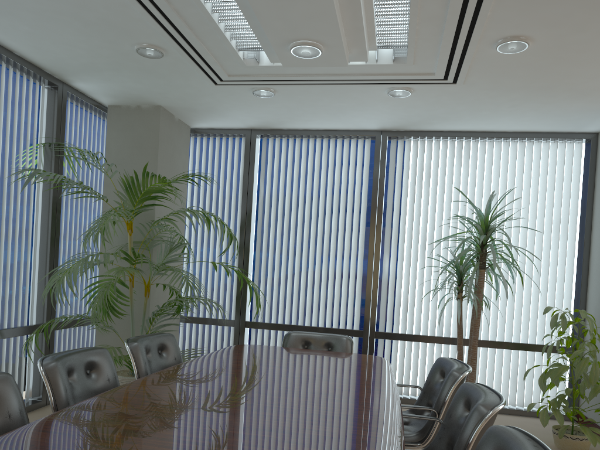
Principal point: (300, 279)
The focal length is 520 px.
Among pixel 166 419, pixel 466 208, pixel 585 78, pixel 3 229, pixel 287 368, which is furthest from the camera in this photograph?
pixel 466 208

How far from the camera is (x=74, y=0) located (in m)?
3.28

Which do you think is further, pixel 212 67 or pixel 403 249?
pixel 403 249

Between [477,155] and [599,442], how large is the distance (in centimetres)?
315

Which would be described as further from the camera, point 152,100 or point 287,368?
point 152,100

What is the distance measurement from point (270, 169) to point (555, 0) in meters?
3.67

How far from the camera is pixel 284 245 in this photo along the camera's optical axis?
20.1 ft

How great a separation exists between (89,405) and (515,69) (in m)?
3.73

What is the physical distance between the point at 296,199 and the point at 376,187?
0.94 m

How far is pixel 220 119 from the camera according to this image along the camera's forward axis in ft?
18.9

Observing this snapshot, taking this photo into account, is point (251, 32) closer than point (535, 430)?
Yes

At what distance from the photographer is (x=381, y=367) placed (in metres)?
3.78

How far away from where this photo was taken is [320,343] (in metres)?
4.70

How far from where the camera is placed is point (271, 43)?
3296mm

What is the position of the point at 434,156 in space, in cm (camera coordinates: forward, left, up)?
(581, -151, 139)

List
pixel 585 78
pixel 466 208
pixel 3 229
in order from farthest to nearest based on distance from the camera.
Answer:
pixel 466 208 → pixel 3 229 → pixel 585 78

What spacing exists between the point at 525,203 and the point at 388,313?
1.90m

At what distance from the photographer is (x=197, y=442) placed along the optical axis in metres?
1.94

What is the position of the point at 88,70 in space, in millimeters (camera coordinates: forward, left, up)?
(4488, 1840, 1818)

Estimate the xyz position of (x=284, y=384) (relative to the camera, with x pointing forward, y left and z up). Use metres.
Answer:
(3.01, 0.09, -0.61)

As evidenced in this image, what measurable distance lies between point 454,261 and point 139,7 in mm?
3305

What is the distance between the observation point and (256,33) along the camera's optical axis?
3.36 m

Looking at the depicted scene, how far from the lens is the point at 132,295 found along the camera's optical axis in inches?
173
